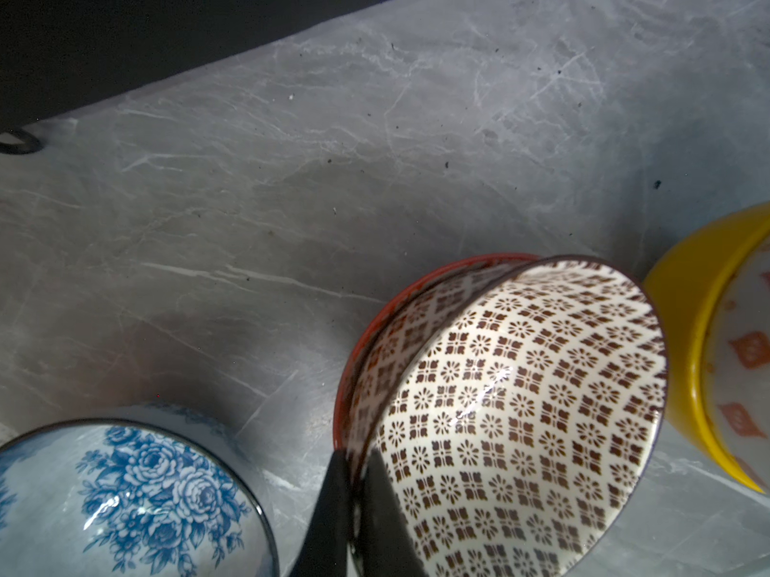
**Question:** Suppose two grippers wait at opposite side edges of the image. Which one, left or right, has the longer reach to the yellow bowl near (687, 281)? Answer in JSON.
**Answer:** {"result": "left"}

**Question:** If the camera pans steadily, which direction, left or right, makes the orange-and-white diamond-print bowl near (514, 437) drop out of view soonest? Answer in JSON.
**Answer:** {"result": "left"}

